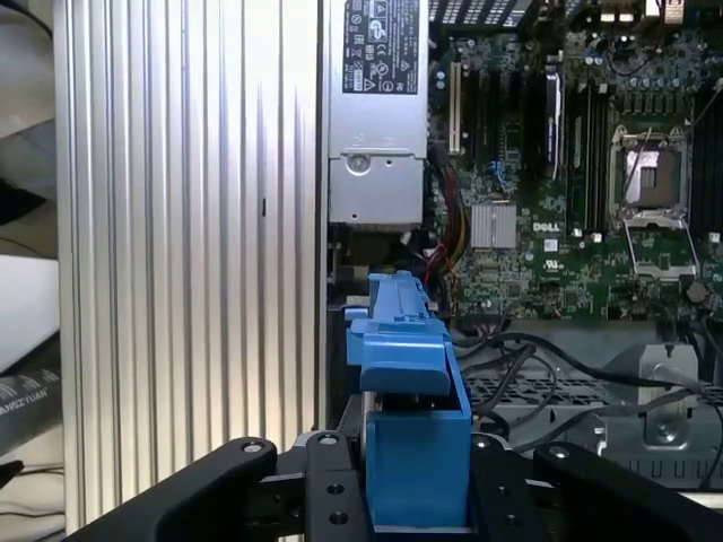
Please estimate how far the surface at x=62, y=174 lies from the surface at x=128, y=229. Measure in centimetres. Roughly 9.0 cm
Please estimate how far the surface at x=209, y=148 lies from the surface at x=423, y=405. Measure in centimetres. Roughly 42.4 cm
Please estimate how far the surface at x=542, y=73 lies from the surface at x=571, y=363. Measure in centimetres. Roughly 27.4 cm
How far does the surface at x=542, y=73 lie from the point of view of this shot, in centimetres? Roughly 38.4 cm
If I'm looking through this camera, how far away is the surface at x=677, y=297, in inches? Roughly 17.5 in
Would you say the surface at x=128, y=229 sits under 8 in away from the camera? No
